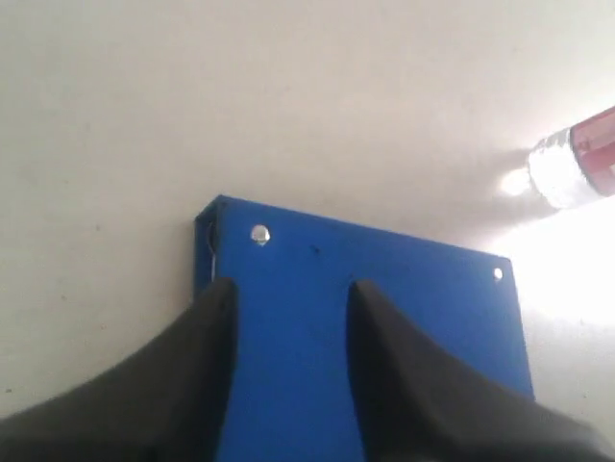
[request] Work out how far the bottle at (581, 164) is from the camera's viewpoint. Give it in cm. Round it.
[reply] The camera is 35cm from the bottle at (581, 164).
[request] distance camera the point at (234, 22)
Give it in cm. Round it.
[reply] That's 24cm.
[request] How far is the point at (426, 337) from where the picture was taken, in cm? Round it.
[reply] It's about 9cm away.
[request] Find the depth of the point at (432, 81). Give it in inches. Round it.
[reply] Close to 13in.
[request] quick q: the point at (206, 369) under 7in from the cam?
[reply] Yes
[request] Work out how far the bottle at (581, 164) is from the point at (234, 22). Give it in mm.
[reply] Around 270mm.
